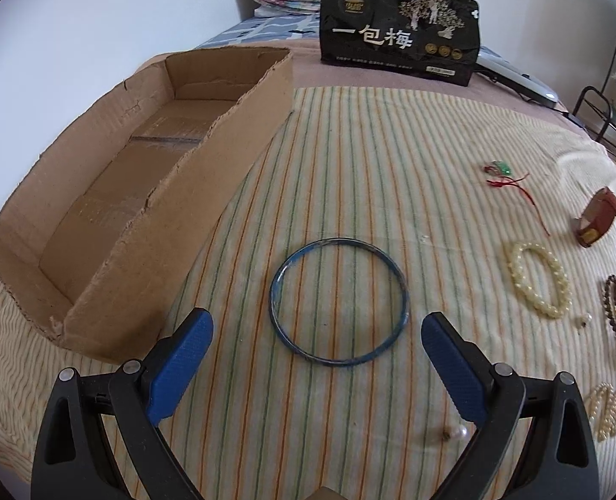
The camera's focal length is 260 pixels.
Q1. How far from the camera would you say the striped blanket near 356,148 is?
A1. Approximately 20.3 centimeters.

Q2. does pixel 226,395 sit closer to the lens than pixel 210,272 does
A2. Yes.

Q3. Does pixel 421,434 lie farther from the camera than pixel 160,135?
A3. No.

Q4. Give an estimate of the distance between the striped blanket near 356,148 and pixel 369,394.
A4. Approximately 17.9 centimeters.

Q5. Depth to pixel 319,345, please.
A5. Approximately 12.5 centimeters.

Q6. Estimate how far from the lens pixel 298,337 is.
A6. Approximately 12.7 centimeters.

